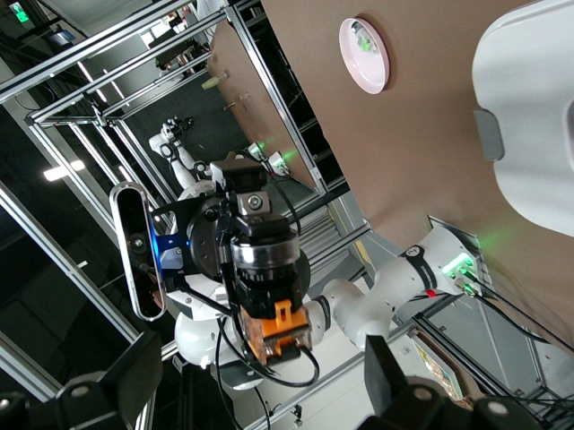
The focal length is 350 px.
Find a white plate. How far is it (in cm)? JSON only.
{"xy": [365, 60], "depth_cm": 82.8}
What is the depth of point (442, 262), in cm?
89.5
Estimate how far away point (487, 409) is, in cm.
9.5
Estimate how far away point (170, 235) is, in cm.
30.0
